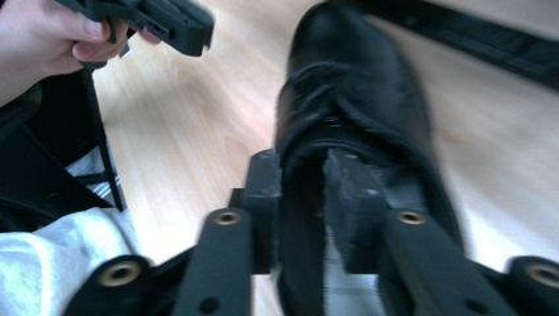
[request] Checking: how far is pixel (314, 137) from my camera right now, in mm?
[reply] 118 mm
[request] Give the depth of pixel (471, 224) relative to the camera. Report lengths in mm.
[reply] 173 mm
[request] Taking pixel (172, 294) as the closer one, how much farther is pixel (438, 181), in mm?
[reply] 52 mm
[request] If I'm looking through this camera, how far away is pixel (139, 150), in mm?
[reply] 329 mm
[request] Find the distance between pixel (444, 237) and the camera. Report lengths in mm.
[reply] 64 mm
